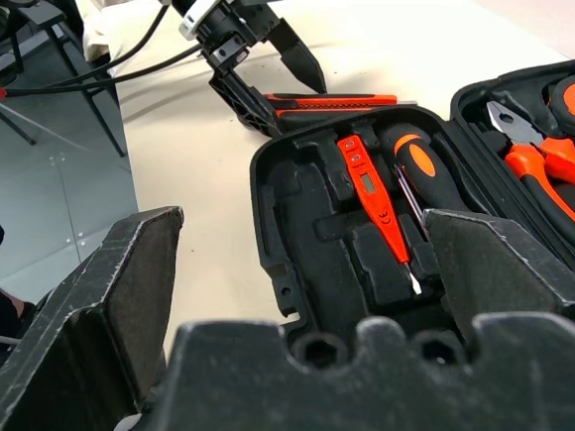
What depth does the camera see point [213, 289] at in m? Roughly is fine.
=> 0.24m
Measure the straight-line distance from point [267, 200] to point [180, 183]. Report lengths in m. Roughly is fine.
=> 0.09m
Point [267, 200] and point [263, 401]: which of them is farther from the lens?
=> Point [267, 200]
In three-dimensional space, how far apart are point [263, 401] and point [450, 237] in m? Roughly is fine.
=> 0.06m
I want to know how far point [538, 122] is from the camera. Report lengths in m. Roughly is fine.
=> 0.26m
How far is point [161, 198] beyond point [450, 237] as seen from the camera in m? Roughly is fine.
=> 0.20m
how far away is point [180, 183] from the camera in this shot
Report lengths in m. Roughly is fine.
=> 0.30m
